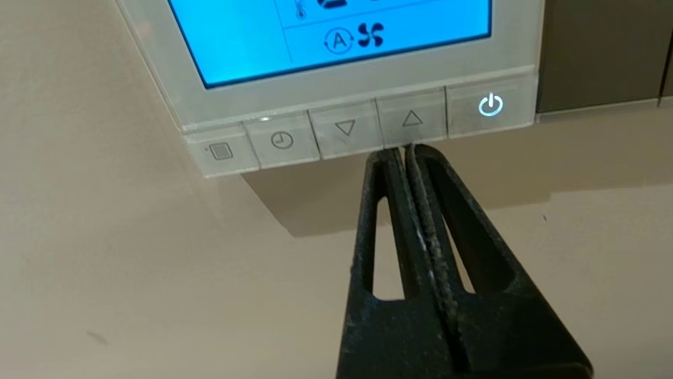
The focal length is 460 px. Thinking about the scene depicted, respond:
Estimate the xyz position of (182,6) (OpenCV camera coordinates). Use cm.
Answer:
(-3.1, -3.7, 9.1)

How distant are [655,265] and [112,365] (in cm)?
23.2

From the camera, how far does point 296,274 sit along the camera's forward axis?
0.562 ft

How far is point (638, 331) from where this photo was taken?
19.9 centimetres

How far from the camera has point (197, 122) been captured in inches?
4.26

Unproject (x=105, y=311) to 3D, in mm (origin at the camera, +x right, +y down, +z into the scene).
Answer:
(-92, 49, 186)

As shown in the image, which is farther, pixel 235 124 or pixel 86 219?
pixel 86 219

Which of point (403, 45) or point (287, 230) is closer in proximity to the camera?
point (403, 45)

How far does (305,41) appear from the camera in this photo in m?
0.096

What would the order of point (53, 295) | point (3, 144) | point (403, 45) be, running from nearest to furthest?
point (403, 45)
point (3, 144)
point (53, 295)

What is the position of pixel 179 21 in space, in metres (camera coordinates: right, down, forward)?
(-0.032, -0.034, 0.093)

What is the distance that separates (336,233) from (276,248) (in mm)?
22

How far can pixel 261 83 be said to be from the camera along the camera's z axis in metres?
0.102

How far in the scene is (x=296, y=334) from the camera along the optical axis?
19.7cm

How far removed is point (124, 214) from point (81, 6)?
68mm

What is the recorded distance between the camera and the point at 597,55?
98 mm

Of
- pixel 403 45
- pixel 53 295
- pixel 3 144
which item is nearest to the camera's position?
pixel 403 45

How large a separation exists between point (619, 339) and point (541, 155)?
12.1cm

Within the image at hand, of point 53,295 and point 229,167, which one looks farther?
point 53,295

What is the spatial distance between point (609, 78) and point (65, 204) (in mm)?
158

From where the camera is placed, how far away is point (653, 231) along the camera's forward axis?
0.158 m

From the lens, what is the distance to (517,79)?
100 mm
